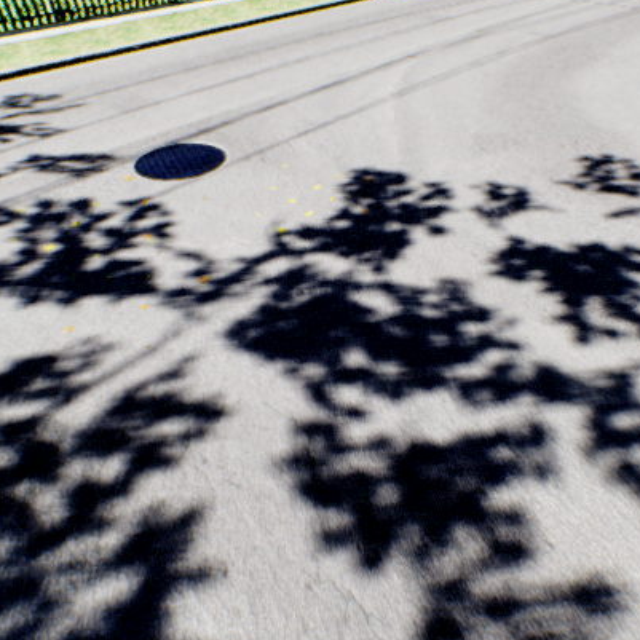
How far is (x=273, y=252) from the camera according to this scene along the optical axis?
4900mm

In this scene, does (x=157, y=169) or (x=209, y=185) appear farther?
(x=157, y=169)

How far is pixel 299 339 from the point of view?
401 centimetres

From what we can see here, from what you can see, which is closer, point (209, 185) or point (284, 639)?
point (284, 639)

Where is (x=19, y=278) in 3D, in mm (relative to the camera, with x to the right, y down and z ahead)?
(-2693, -385, 4814)

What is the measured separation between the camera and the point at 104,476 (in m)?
3.23

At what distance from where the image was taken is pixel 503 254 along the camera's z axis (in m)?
4.68

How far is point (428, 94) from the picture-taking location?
26.2 ft

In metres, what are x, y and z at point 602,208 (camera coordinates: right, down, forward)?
(3.02, -1.19, 5.20)

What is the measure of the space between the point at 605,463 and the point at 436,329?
149cm

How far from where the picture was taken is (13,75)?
9.53 meters

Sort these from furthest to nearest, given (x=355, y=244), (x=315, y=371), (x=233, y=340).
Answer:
(x=355, y=244)
(x=233, y=340)
(x=315, y=371)

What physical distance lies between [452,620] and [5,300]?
4.24 m

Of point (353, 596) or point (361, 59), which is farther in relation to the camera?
point (361, 59)

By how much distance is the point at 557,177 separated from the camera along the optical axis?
226 inches

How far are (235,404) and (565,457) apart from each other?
7.10ft

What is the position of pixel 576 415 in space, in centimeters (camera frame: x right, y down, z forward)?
(172, 63, 331)

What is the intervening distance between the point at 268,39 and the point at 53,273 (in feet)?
28.3

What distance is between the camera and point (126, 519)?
3.02m

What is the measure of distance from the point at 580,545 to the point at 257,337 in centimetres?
255

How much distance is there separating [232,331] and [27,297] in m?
1.90

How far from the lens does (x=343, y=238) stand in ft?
16.5

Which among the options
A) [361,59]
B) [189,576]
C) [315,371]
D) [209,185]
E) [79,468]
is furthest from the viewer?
[361,59]
